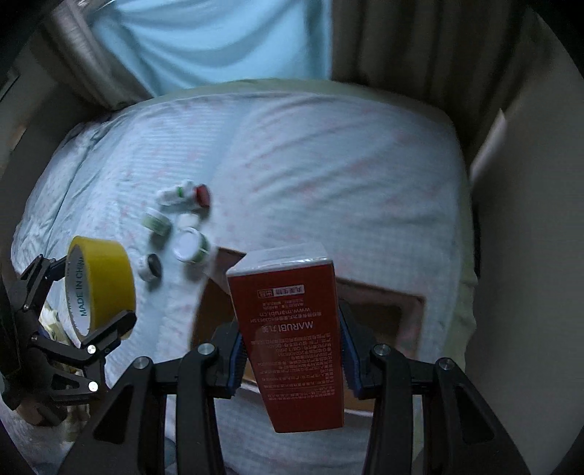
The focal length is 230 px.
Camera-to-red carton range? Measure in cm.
8.4 cm

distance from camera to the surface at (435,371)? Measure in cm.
6.1 cm

